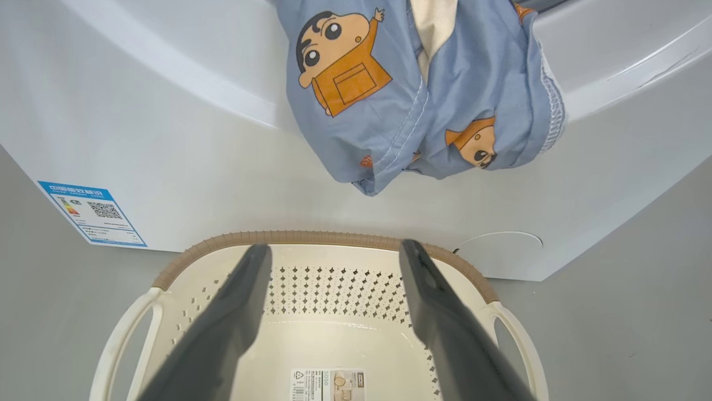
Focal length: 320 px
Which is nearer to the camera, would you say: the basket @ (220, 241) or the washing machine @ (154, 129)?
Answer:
washing machine
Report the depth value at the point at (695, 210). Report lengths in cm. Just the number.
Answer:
61.8
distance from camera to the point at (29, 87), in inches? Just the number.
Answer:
7.4
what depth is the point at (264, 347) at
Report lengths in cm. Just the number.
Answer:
34.9
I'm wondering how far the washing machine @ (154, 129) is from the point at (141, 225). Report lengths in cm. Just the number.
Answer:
13.7
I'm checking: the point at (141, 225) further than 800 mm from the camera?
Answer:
nope
